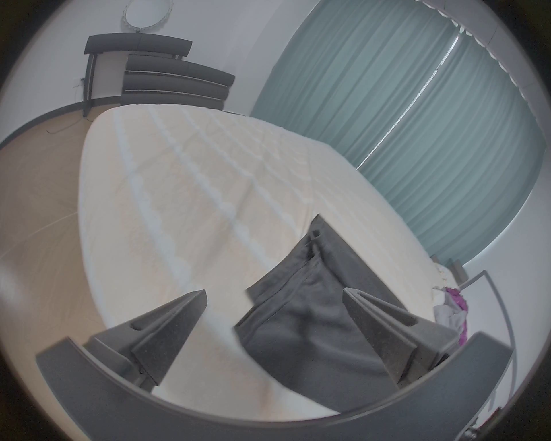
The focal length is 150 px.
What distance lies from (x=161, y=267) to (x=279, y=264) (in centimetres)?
11.5

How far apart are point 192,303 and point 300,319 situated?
10.0 cm

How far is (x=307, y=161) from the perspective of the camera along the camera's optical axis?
1.465ft

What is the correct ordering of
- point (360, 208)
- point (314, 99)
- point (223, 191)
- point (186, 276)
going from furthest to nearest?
point (314, 99) > point (360, 208) > point (223, 191) > point (186, 276)

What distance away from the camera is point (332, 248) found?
21.4 cm

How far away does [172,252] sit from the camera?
0.11 m

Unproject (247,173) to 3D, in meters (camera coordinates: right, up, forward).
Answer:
(-0.046, 0.078, 0.239)

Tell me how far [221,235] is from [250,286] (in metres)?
0.06

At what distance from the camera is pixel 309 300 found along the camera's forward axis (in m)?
0.14

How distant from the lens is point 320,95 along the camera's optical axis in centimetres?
131.9

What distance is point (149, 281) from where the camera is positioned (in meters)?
0.09

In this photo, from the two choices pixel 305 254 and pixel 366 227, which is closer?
pixel 305 254

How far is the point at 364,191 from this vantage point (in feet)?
2.18

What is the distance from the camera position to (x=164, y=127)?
207 mm

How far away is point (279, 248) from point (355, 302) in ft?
0.36

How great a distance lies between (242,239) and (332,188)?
0.34 metres

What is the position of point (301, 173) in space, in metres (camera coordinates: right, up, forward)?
(0.066, 0.116, 0.356)

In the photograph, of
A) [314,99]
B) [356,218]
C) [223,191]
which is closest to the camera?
[223,191]

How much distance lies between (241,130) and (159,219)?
345 mm

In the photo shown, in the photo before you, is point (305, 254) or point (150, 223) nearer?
point (150, 223)

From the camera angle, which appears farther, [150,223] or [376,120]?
[376,120]

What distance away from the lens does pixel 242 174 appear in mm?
231

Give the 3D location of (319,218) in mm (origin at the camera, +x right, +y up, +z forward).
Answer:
(79, 4, 259)
